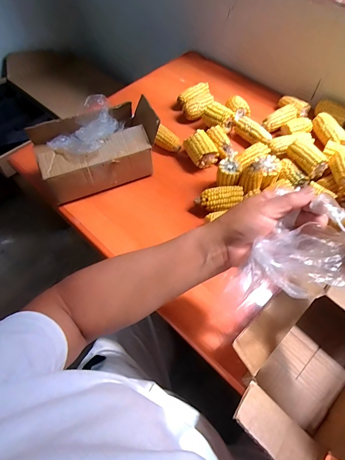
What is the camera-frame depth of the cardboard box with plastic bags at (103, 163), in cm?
57.9
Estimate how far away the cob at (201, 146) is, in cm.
62.3
